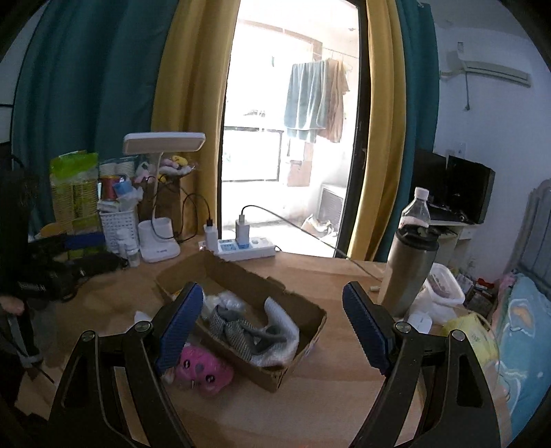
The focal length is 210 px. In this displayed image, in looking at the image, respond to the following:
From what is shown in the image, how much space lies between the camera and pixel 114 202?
0.415m

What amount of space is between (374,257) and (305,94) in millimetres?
1371

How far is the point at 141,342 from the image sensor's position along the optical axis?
6.1 centimetres

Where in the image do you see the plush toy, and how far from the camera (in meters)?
(203, 370), 0.206 meters

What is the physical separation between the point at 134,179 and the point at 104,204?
0.130m

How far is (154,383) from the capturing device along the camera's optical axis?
0.146ft

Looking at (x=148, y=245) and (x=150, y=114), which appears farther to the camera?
(x=150, y=114)

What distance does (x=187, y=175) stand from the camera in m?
0.576

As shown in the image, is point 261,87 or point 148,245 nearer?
point 148,245

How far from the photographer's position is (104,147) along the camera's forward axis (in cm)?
50.9

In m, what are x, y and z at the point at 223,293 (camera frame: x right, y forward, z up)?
(-0.082, 0.336, -0.114)

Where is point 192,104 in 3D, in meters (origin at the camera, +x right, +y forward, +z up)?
(-0.251, 0.556, 0.381)

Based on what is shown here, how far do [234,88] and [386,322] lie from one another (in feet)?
6.776

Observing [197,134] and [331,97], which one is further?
[331,97]

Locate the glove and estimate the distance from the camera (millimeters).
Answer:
[234, 327], 269 millimeters

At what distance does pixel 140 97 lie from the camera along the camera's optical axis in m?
0.523

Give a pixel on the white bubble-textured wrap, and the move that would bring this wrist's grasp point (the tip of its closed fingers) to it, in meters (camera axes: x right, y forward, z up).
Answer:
(290, 332), offset (0.024, 0.133, -0.108)

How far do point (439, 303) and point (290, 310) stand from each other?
0.309m

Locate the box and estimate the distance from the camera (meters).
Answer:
(310,331), 0.294 meters

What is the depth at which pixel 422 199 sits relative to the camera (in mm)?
359

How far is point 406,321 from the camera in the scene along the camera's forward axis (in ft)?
0.981
